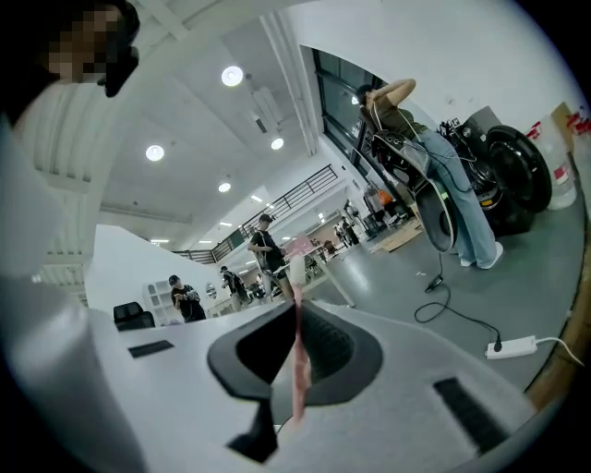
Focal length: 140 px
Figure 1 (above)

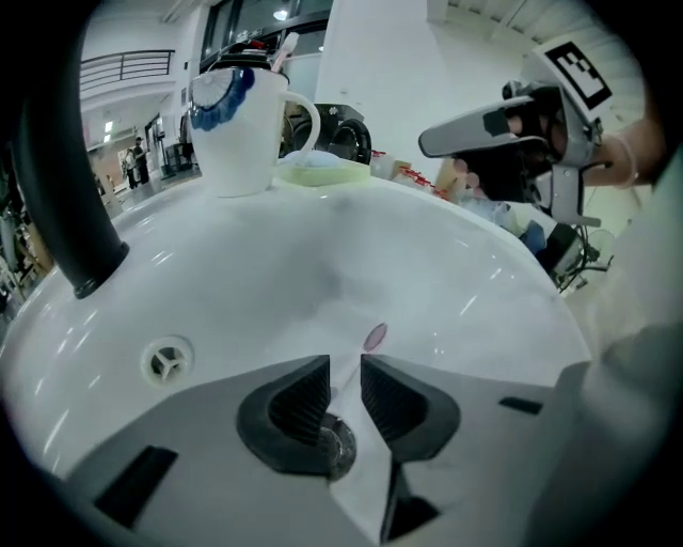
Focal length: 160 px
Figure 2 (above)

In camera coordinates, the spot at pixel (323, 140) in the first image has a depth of 4.86 m.
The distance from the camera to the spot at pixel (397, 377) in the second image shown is 0.07 m.
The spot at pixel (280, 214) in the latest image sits 0.12 m from the camera.
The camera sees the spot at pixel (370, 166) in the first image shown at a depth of 3.59 m.
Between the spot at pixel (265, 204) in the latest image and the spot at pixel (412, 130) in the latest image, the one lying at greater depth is the spot at pixel (412, 130) in the latest image.
